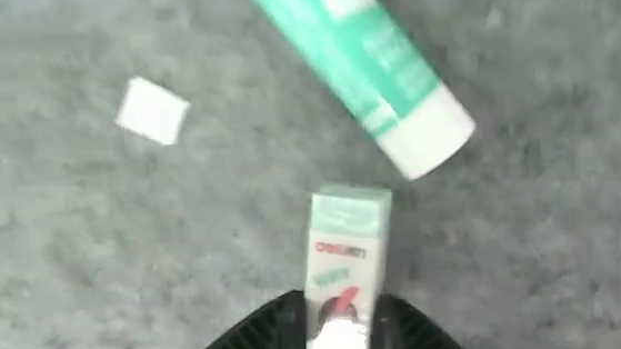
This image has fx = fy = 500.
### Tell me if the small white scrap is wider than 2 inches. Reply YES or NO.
NO

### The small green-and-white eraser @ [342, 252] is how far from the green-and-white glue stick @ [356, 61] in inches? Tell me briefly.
1.7 inches

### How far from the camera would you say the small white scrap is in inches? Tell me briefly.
Estimated at 5.2 inches.

